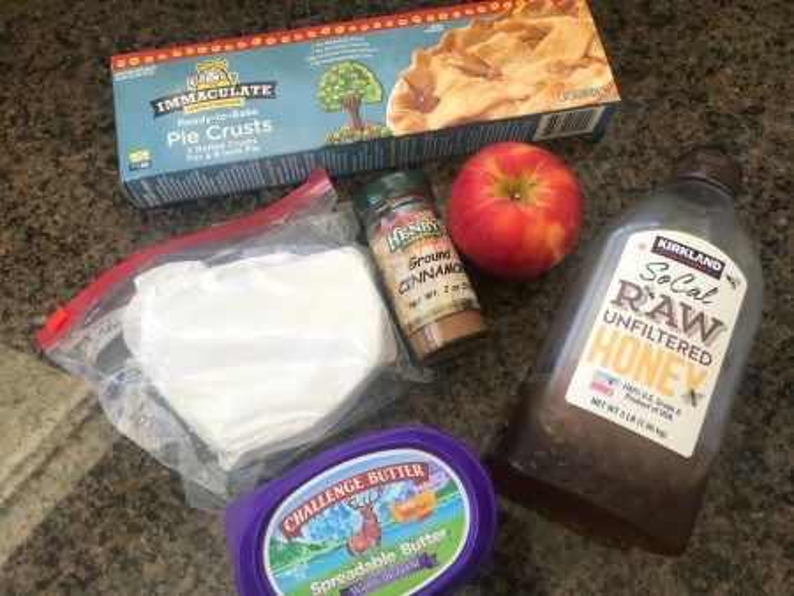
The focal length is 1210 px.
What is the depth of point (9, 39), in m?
0.74
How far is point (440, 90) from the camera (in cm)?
69.3
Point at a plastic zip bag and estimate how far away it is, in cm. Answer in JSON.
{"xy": [239, 344], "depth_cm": 65.8}
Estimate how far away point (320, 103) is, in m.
0.69
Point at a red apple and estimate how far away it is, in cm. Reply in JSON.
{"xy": [514, 210], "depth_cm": 64.8}
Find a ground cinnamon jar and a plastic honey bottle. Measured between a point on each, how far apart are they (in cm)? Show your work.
Ground cinnamon jar: pixel (420, 267), depth ≈ 65.5 cm
Plastic honey bottle: pixel (643, 364), depth ≈ 62.0 cm
Difference across the image ≈ 12.4 cm
Depth difference = 65.5 − 62.0 = 3.5 cm
Total distance = √(difference across the image² + depth difference²) = √(12.4² + 3.5²) = 12.9 cm
